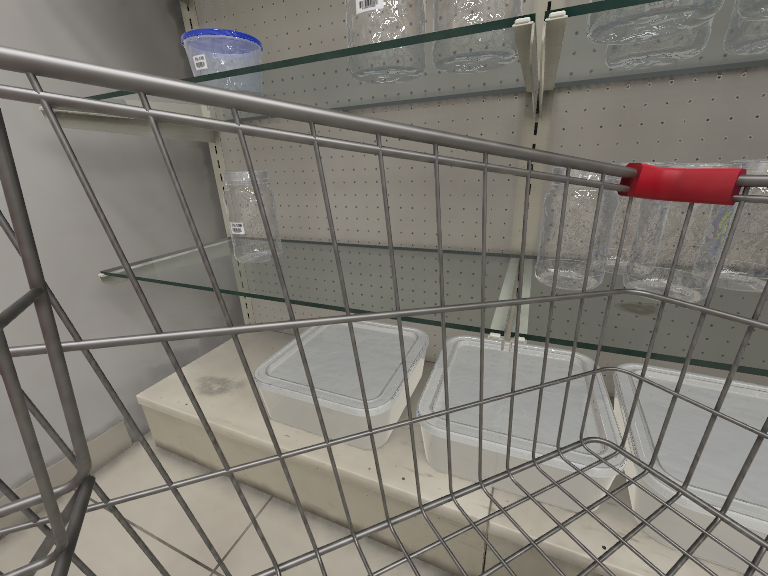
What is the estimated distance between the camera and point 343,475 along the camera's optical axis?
2.162 feet

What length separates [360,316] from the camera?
0.789ft

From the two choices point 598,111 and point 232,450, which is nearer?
point 598,111

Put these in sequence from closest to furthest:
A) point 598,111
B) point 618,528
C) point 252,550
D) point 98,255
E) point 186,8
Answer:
1. point 618,528
2. point 598,111
3. point 252,550
4. point 98,255
5. point 186,8

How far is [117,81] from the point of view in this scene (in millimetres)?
163

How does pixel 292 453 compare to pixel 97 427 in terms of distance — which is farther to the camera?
pixel 97 427

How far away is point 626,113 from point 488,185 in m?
0.27

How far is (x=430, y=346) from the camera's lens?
0.97 meters

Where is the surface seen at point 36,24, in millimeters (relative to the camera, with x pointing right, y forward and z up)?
(-725, 707, 550)

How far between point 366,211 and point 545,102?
467mm

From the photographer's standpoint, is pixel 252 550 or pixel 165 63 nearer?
pixel 252 550

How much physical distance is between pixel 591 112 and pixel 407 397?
68.4cm

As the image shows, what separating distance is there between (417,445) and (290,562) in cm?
46.5

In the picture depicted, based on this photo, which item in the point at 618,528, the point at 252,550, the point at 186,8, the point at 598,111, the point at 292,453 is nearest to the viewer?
the point at 292,453

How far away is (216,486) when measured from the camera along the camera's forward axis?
83.8 cm

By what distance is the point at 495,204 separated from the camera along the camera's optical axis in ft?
2.54

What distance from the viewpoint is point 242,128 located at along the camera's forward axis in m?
0.19

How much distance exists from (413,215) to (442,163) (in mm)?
631

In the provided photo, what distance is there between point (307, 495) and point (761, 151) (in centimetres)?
107.6

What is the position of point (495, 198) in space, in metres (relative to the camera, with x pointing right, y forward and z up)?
(0.254, 0.771, 0.204)

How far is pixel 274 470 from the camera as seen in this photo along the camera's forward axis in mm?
760

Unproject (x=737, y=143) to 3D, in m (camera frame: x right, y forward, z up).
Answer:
(0.612, 0.587, 0.250)

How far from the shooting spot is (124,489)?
0.84 metres
